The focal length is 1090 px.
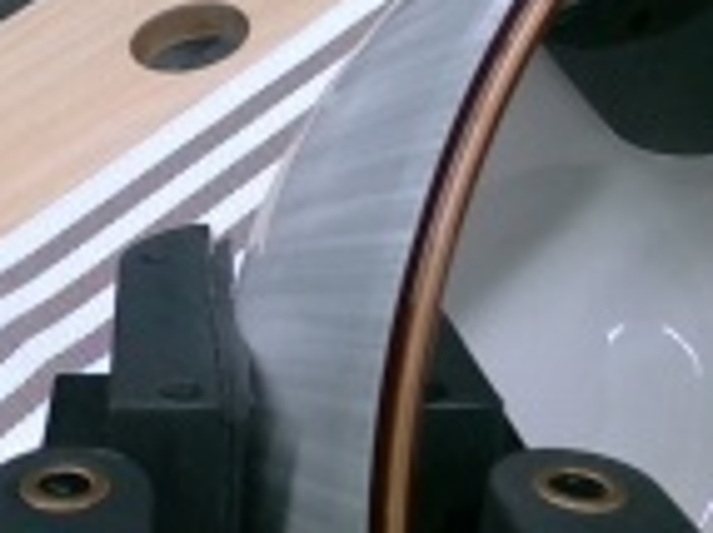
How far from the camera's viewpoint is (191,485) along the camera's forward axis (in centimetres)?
7.8

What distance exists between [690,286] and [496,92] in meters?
0.093

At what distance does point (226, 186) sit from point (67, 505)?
30.9cm

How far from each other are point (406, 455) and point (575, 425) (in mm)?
83

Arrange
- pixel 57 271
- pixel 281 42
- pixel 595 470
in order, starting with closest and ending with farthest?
1. pixel 595 470
2. pixel 57 271
3. pixel 281 42

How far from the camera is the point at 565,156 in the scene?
148 millimetres

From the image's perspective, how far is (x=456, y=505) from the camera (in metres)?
0.079

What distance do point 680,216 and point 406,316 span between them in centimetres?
9.6

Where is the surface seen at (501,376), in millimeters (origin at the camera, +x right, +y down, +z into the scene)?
(18, 14, 147)

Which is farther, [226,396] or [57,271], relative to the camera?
[57,271]

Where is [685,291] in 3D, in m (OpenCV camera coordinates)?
(0.044, 0.003, 0.158)

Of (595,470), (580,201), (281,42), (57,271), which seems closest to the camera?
(595,470)

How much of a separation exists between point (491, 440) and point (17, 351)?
0.273 meters

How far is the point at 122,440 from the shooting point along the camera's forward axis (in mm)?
77

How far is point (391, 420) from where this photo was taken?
7.0 cm

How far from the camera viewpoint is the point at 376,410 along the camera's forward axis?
0.233 feet

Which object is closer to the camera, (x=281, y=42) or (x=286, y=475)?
(x=286, y=475)

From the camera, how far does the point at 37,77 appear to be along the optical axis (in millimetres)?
433

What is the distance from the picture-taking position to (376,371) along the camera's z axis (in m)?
0.072

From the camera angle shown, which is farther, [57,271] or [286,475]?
[57,271]

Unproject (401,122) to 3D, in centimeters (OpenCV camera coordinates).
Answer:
(0.3, -1.0, 7.8)

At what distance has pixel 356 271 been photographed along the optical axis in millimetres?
76
